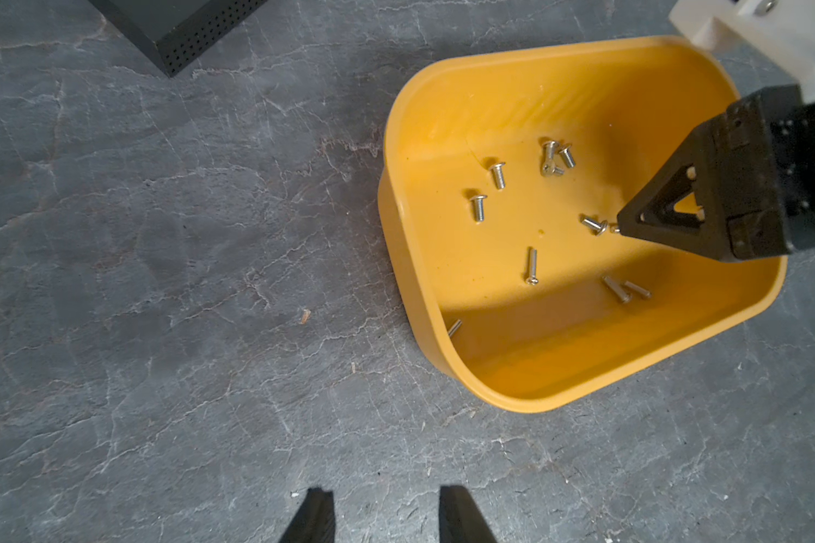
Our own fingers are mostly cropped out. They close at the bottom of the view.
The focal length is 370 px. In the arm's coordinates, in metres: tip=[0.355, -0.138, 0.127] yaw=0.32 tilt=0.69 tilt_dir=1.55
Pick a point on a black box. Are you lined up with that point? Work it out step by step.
Black box: at (175, 22)
Going straight down, the gripper lands at: (326, 438)
Gap right in the image ≈ -0.084 m
Gap up in the image ≈ 0.198 m
Image right, in the arm's axes = (cos(yaw), sin(yaw)) = (cos(0.32), sin(0.32)) = (0.949, 0.315)
Image up, in the arm's axes = (-sin(yaw), cos(yaw)) = (-0.315, 0.949)
Move = gap right × image right + gap up × image up = -0.084 × (0.949, 0.315) + 0.198 × (-0.315, 0.949) = (-0.142, 0.161) m
New position = tip + move = (0.355, -0.138) + (-0.142, 0.161) = (0.213, 0.023) m
Distance to move = √((-0.142)² + 0.161²) = 0.215 m
Lined up (within 0.02 m)? 0.215 ≥ 0.02, so no
